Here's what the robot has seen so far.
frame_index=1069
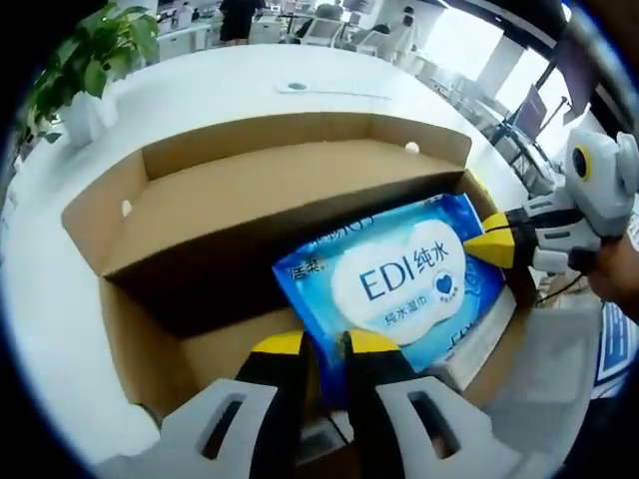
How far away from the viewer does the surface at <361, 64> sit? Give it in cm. About 60.6 centimetres.
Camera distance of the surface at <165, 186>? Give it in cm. The surface at <165, 186> sits about 13.8 centimetres away.
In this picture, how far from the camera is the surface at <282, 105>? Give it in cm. Around 30.3 centimetres.
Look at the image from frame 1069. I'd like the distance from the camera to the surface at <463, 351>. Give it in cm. I'd say 10.8 centimetres.
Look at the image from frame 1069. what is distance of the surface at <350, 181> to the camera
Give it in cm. 12.7 centimetres.
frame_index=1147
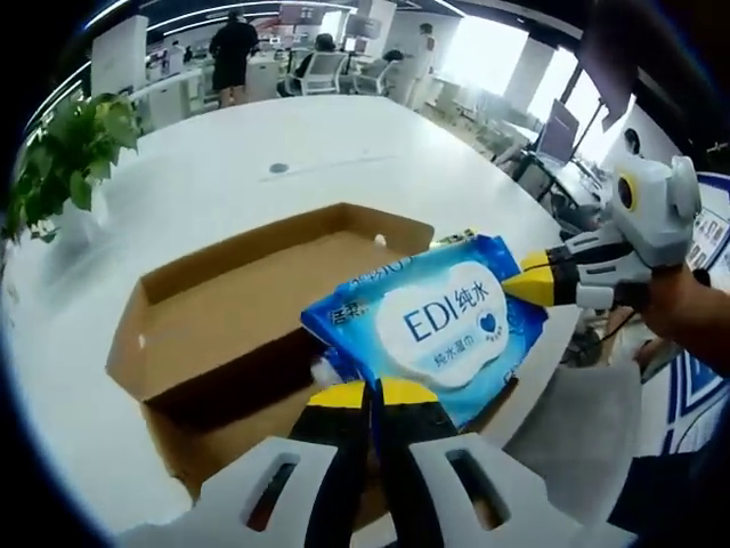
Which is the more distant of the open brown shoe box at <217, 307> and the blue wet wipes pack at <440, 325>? I think the open brown shoe box.
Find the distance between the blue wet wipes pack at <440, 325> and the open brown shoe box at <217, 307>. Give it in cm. Looks like 20.2 centimetres.
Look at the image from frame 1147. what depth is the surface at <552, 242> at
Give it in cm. Maybe 51.2 centimetres.
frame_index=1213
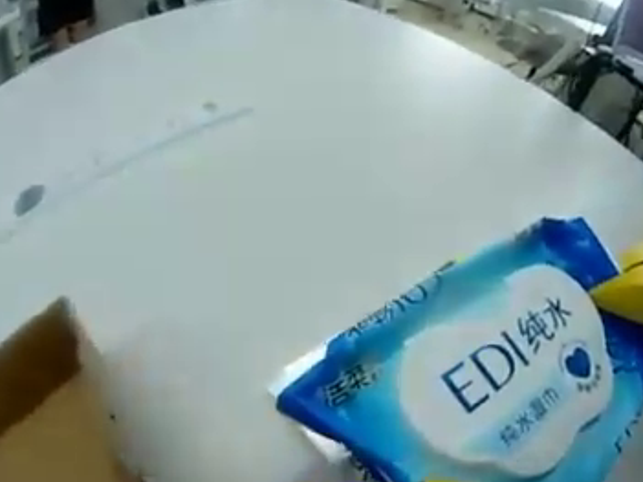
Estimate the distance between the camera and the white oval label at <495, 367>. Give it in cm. The depth is 12.1 centimetres.
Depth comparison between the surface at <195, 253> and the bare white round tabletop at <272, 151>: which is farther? Looks like the bare white round tabletop at <272, 151>.
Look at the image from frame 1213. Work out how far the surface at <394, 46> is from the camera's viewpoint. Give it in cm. The depth is 56.6 centimetres.
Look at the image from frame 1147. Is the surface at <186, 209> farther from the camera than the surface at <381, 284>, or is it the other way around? The surface at <186, 209> is the more distant one.
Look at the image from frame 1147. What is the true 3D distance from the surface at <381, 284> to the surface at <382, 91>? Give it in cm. roughly 385.9 centimetres
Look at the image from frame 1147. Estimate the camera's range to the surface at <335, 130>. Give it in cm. Approximately 58.6 centimetres.
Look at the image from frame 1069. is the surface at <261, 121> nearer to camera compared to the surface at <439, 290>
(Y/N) N
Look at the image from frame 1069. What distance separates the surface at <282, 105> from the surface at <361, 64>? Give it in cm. About 57.9 centimetres, straight-line.
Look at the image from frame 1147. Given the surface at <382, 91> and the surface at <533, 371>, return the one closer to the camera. Closer: the surface at <533, 371>
